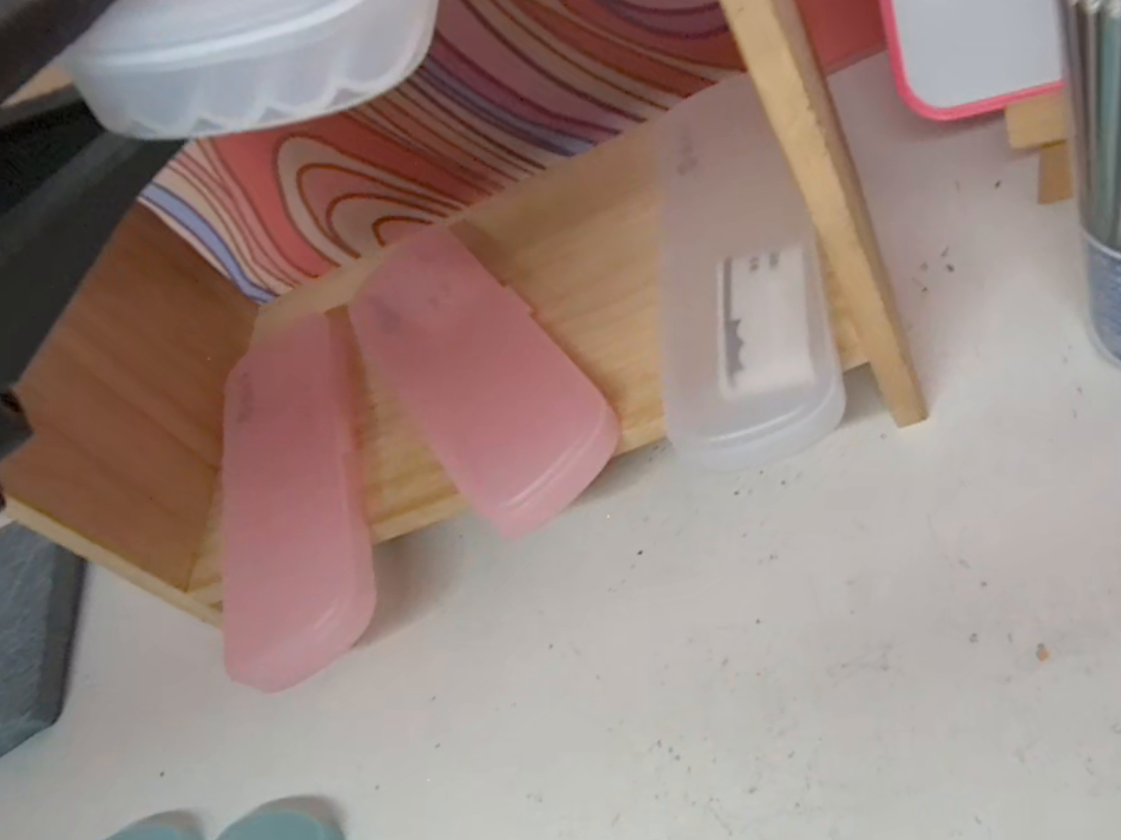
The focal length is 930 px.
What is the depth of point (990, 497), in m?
0.406
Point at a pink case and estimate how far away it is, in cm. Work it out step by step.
Position in the image: (511, 413)
Opposite edges: (418, 430), (538, 325)
Apparent size = √((538 − 418)² + (430 − 325)²) = 159 px
Real size ≈ 7.7 cm
Distance = focal length × real size / apparent size = 930 × 7.7 / 159 = 45.0 cm
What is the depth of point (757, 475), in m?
0.466
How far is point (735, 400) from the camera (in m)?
0.386
